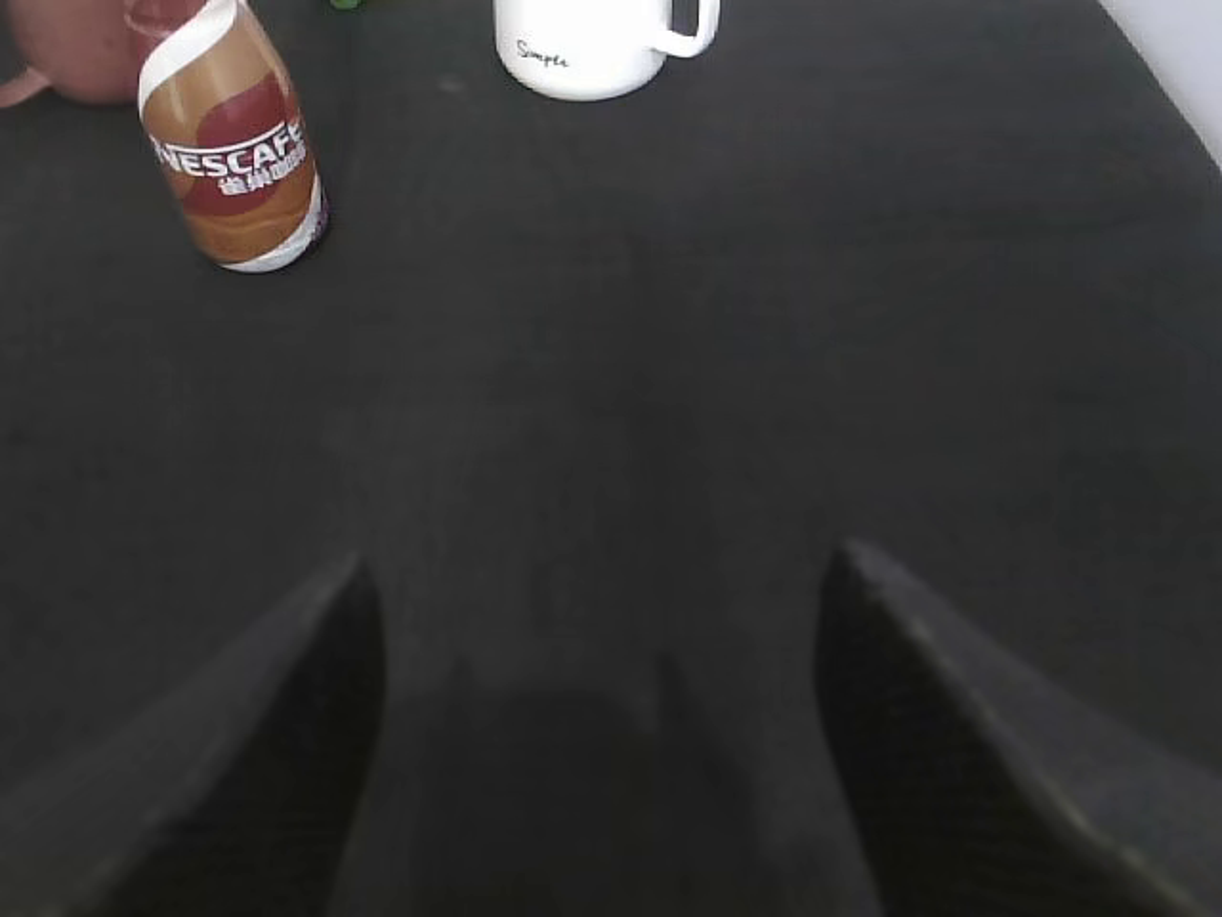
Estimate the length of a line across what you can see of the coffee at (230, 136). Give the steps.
Actual span ≈ 4.8 cm
Edge pixels: (162, 168), (298, 106)
Span in pixels = √((298 − 162)² + (168 − 106)²) = 149 px
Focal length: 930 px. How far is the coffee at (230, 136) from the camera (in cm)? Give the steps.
Distance from the camera = focal length × actual span / span in pixels = 930 × 4.8 / 149 = 30.0 cm
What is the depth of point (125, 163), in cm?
39.5
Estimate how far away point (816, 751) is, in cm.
25.0
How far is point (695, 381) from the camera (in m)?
0.322
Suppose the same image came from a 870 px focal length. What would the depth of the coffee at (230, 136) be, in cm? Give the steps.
Distance from the camera = focal length × actual span / span in pixels = 870 × 4.8 / 149 = 28.0 cm
